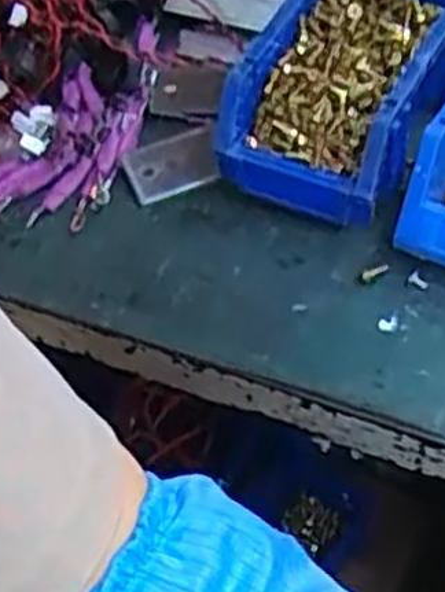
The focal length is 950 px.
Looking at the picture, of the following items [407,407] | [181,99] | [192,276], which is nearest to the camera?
[407,407]

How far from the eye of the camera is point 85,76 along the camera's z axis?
64.4 cm

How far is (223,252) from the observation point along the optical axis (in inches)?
22.64

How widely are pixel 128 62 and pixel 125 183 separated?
0.284ft

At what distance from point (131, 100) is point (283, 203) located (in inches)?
5.25

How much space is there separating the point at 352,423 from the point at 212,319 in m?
0.104

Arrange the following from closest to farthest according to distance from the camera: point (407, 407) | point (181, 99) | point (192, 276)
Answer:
1. point (407, 407)
2. point (192, 276)
3. point (181, 99)

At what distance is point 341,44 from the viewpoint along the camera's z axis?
57.8 cm

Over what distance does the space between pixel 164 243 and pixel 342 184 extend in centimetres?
11.6

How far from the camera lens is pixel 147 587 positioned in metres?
0.277

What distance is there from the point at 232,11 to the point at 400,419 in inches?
13.04

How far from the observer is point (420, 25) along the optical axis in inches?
23.01

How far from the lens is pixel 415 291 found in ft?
1.733

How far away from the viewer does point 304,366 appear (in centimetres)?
50.3

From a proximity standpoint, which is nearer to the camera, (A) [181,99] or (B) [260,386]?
(B) [260,386]

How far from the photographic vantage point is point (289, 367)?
0.502m

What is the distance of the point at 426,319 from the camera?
0.518 metres

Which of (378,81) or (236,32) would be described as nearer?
(378,81)

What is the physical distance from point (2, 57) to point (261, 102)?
0.172 metres

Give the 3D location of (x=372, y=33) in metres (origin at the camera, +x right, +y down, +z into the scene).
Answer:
(0.092, -0.159, 0.586)

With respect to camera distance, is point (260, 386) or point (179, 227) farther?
point (179, 227)

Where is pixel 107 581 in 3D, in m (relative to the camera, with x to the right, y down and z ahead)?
(-0.033, 0.083, 0.272)

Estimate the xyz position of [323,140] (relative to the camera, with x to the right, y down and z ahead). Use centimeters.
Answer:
(5.8, -8.8, 54.6)
